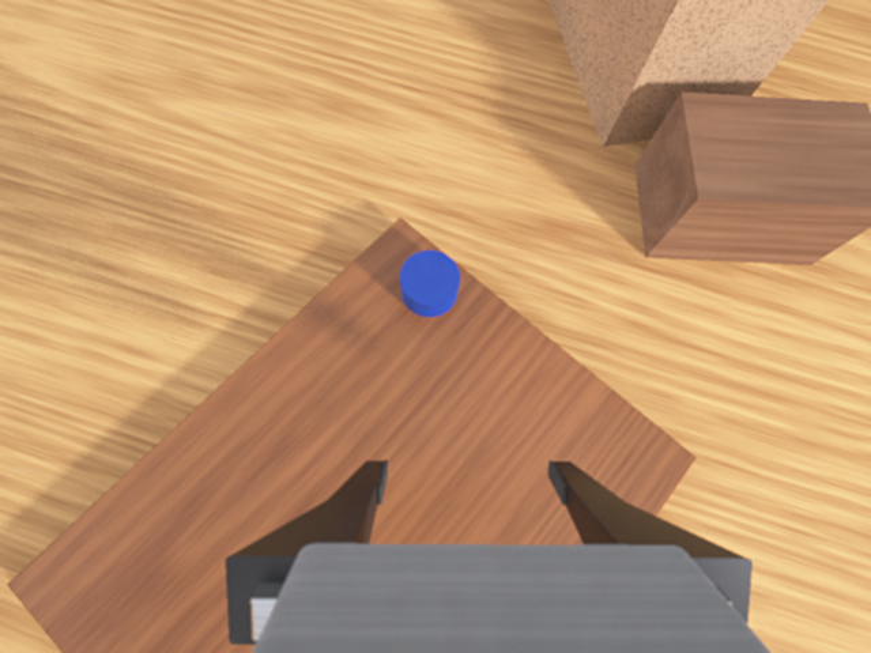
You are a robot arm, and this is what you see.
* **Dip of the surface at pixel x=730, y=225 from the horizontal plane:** 90 degrees
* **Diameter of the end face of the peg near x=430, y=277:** 0.025 meters
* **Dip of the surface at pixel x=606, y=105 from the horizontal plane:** 90 degrees
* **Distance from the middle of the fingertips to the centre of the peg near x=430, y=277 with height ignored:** 0.081 meters
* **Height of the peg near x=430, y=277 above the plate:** 0.014 meters
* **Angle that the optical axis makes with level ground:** 70 degrees
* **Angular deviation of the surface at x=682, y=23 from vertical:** 0 degrees
